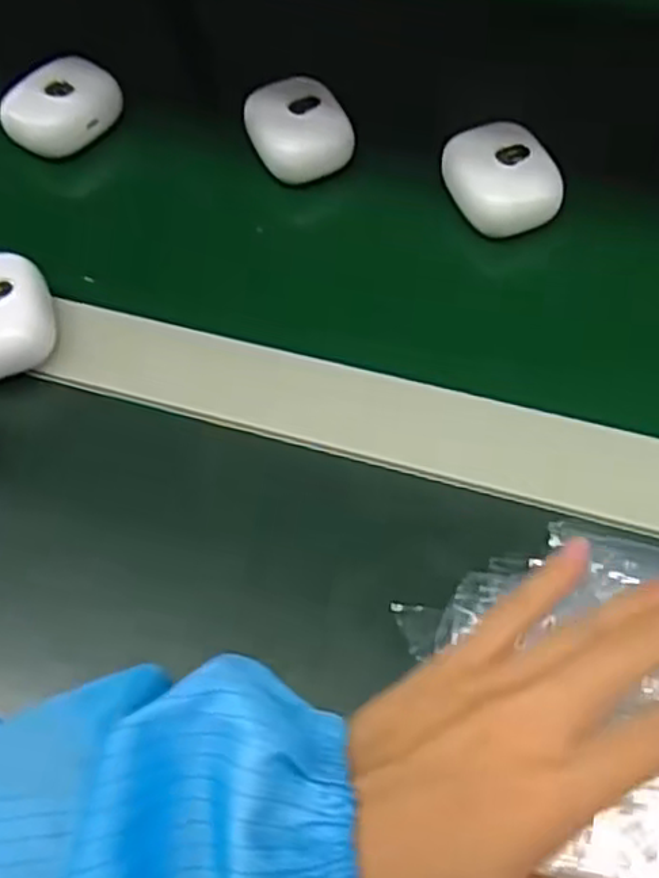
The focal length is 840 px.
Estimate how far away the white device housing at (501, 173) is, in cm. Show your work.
Opposite edges: (442, 178), (563, 179)
True size ≈ 5.7 cm
Size in the image = sqrt((563 - 442)^2 + (179 - 178)^2) = 121 px
Distance = focal length * true size / size in the image = 840 * 5.7 / 121 = 39.6 cm
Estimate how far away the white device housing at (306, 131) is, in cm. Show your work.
Opposite edges: (275, 81), (323, 178)
True size ≈ 5.4 cm
Size in the image = sqrt((323 - 275)^2 + (178 - 81)^2) = 108 px
Distance = focal length * true size / size in the image = 840 * 5.4 / 108 = 42.0 cm
